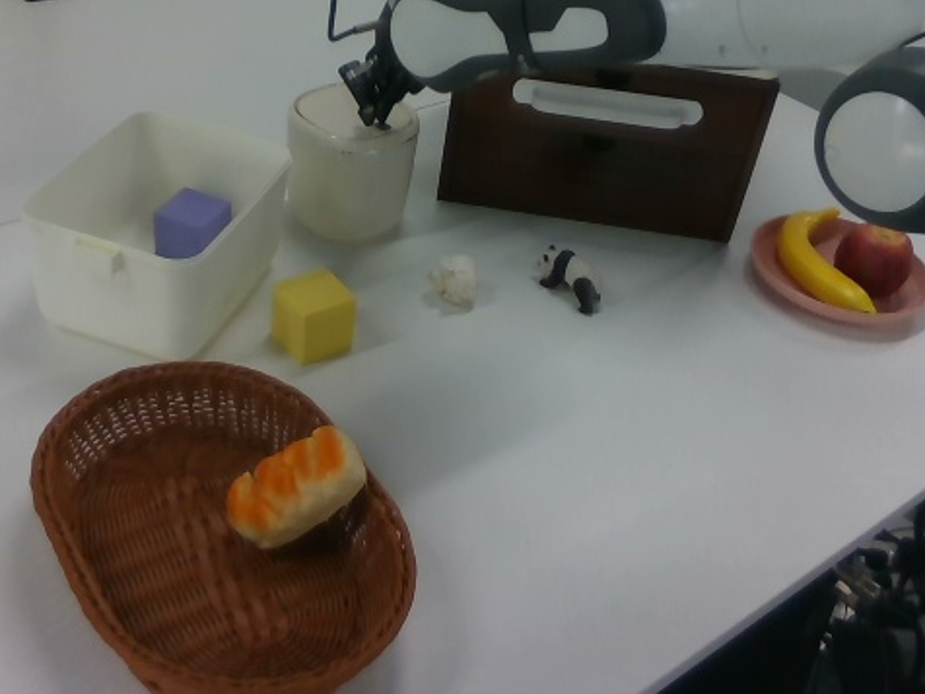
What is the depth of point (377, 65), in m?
1.14
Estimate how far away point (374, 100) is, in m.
1.20
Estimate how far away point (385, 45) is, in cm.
112.3
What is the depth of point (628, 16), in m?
0.80
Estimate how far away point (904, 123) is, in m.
0.63
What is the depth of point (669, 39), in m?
0.80
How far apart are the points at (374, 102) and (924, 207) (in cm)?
64.6
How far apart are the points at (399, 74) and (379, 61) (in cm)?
2.9
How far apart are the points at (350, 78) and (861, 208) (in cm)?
57.7
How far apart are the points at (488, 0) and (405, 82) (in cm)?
32.8
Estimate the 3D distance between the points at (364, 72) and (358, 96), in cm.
2.9
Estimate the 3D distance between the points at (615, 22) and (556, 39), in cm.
5.1
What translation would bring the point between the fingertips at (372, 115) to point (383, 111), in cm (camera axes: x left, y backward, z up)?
-1.2, 1.0, 0.3
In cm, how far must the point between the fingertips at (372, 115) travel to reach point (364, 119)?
2.0
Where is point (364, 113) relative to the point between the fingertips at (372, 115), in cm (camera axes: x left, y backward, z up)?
0.8, 2.8, -0.1
